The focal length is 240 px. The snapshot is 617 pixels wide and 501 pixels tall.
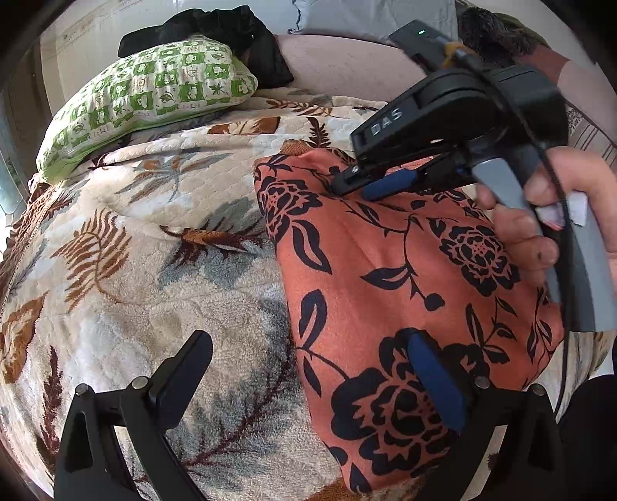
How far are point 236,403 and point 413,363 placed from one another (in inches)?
4.21

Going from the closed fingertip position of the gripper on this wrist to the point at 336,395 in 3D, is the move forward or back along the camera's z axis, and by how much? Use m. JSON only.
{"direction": "back", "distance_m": 0.035}

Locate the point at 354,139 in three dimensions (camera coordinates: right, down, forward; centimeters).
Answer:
(2.7, -7.2, 11.9)

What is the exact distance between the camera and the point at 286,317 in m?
0.168

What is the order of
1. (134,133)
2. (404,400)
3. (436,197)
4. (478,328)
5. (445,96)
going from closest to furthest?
1. (445,96)
2. (404,400)
3. (478,328)
4. (436,197)
5. (134,133)

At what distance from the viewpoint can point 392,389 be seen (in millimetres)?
93

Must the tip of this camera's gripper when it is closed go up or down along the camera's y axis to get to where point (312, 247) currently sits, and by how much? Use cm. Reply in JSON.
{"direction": "up", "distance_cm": 4.4}

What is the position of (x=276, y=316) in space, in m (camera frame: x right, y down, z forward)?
(-0.023, 0.037, 0.167)

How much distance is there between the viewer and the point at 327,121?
370mm

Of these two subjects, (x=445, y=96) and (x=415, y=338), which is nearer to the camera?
(x=445, y=96)

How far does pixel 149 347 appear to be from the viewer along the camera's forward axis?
0.446 ft

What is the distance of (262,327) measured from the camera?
0.528 feet

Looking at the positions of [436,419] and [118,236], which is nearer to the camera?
[436,419]

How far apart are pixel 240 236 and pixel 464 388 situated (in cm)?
18.5

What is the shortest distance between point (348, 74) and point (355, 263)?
1.879 feet

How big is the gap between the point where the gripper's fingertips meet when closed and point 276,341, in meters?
0.038

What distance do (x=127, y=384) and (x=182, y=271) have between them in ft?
0.344

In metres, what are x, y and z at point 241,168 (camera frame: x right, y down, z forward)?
(-0.087, -0.126, 0.283)

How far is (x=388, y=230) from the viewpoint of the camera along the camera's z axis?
0.149 m

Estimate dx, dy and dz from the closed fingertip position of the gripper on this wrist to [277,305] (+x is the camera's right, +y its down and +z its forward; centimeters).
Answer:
(-2.2, -0.5, 4.2)

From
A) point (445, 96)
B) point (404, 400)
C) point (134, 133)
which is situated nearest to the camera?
point (445, 96)

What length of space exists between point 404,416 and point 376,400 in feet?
0.054

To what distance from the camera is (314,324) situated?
0.111m

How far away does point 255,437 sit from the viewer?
0.114 meters

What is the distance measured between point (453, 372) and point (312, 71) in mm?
618

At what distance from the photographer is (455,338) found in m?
0.107

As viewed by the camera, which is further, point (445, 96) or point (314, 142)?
point (314, 142)
